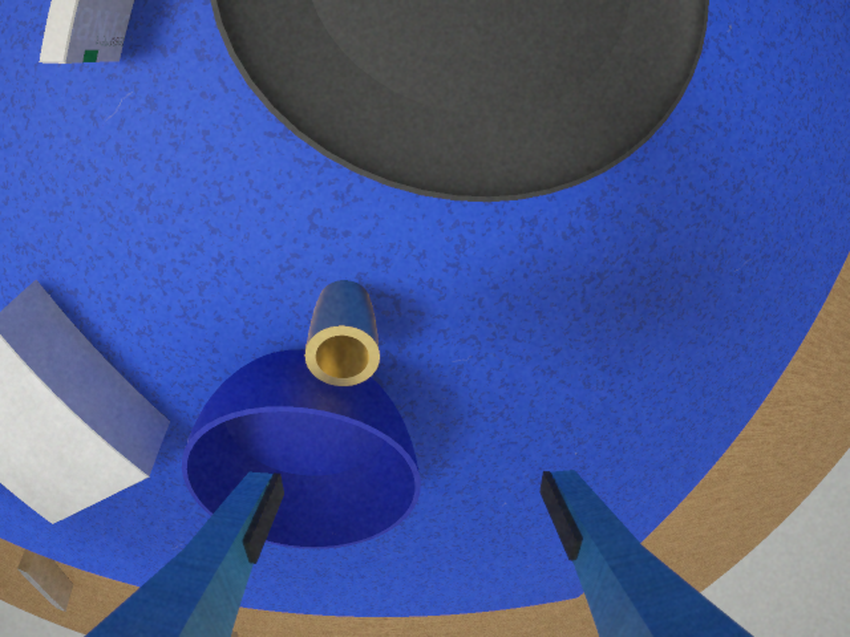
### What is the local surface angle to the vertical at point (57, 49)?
89 deg

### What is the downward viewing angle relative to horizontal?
57 deg

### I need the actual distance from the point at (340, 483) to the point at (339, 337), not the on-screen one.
0.116m

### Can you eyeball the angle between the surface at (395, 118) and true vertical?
76 deg

